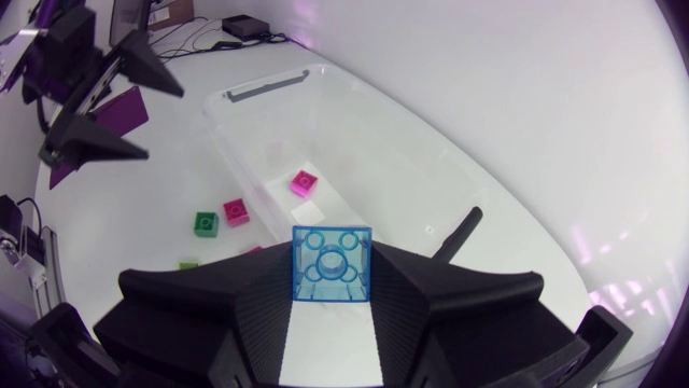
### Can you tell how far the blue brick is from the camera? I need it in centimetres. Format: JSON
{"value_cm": 9.3}

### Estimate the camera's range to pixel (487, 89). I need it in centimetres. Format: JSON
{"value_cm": 43.1}

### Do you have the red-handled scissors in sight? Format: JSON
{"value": false}

